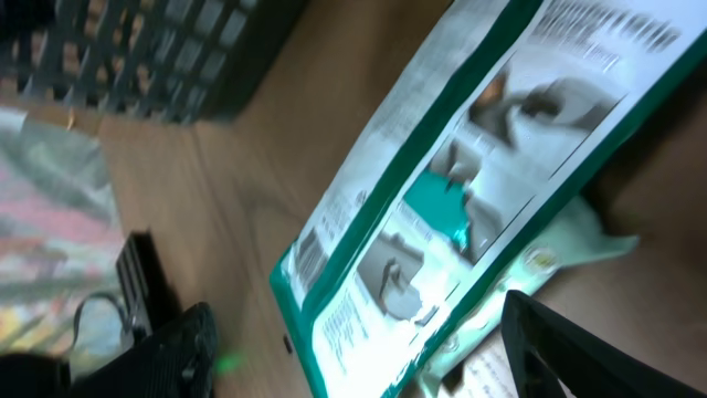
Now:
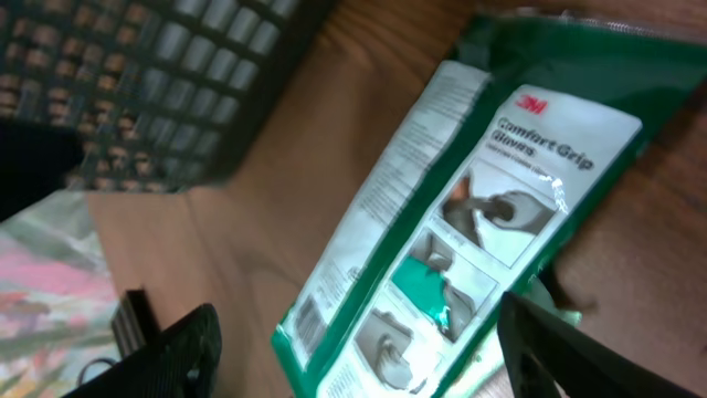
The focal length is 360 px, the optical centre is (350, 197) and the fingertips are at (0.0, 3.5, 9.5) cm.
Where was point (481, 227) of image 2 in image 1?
[518, 128]
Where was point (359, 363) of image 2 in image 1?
[359, 293]
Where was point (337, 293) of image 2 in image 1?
[341, 222]
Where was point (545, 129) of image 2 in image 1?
[613, 1]
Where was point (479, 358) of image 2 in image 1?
[503, 288]
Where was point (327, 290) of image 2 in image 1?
[331, 220]
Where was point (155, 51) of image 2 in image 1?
out of view
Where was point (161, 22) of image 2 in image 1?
out of view
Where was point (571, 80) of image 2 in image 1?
out of view
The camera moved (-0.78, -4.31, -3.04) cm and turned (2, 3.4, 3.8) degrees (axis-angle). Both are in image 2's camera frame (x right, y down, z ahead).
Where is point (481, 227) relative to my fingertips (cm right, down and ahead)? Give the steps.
Match in image 1: (518, 128)
Lens distortion: small
Corrected for the turn = (518, 128) rotated by (-2, -3.4, -3.8) degrees = (487, 133)
Shift in y = 133 - 227 = -94 px
Pixels from centre = 133 - 197 = -64 px
Depth = (focal length * move down - pixels from centre * move ahead) / shift = (360 * (-4.31) - (-64) * (-3.04)) / (-94) = (-1551.6 - 194.56) / (-94) = -1746.16 / (-94) = 18.6 cm
Right of the camera = (x - centre x) * depth / focal length = (481 - 350) * 18.6 / 360 = 6.8 cm
Down from the camera = (y - centre y) * depth / focal length = (227 - 197) * 18.6 / 360 = 1.6 cm
From the fingertips = (right, down, depth) - fingertips = (6.8, 1.6, 18.6) - (0.0, 3.5, 9.5) = (6.8, -1.9, 9.1) cm
Between the fingers? no
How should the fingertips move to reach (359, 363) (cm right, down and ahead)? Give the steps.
Match in image 1: (359, 293)
Lens distortion: small
Corrected for the turn = (359, 293) rotated by (-2, -3.4, -3.8) degrees = (344, 306)
Shift in y = 306 - 363 = -57 px
Pixels from centre = 306 - 197 = 109 px
Depth = (focal length * move down - pixels from centre * move ahead) / shift = (360 * (-4.31) - 109 * (-3.04)) / (-57) = (-1551.6 - (-331.36)) / (-57) = -1220.24 / (-57) = 21.4 cm
Right of the camera = (x - centre x) * depth / focal length = (359 - 350) * 21.4 / 360 = 0.5 cm
Down from the camera = (y - centre y) * depth / focal length = (363 - 197) * 21.4 / 360 = 9.9 cm
From the fingertips = (right, down, depth) - fingertips = (0.5, 9.9, 21.4) - (0.0, 3.5, 9.5) = (0.5, 6.4, 11.9) cm
Between the fingers? no
